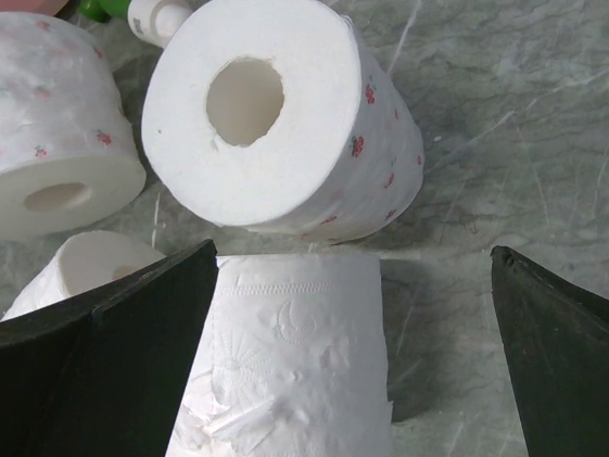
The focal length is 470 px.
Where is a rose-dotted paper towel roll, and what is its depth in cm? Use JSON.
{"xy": [41, 167], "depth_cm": 27.7}
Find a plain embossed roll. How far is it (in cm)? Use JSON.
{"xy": [283, 395], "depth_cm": 19.2}
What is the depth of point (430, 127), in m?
0.294
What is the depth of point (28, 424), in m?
0.069
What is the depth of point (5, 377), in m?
0.065
